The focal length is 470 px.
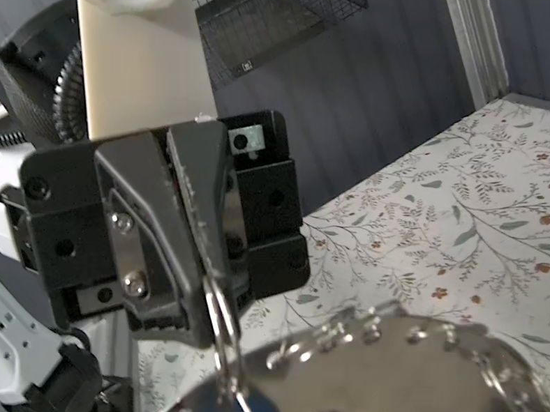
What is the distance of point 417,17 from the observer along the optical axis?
0.807 m

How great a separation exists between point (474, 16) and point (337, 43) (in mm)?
250

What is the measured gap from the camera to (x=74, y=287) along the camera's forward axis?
17.7 cm

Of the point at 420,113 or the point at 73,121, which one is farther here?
the point at 420,113

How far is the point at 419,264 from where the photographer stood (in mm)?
591

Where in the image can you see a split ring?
(220, 333)

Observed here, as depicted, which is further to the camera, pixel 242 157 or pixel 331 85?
pixel 331 85

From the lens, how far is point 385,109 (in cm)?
85.0

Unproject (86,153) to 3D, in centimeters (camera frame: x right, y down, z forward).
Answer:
(-6.5, -1.7, 15.7)

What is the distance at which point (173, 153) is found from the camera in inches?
5.80

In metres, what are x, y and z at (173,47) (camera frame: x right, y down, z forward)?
(-0.038, -0.055, 0.167)

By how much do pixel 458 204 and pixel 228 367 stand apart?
1.990 feet

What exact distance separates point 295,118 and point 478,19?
1.174ft

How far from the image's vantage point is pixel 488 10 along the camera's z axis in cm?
79.6

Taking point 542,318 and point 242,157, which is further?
point 542,318

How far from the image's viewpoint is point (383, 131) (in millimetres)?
864

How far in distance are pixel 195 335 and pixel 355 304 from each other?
505 mm

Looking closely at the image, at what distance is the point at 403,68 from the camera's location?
2.734 ft
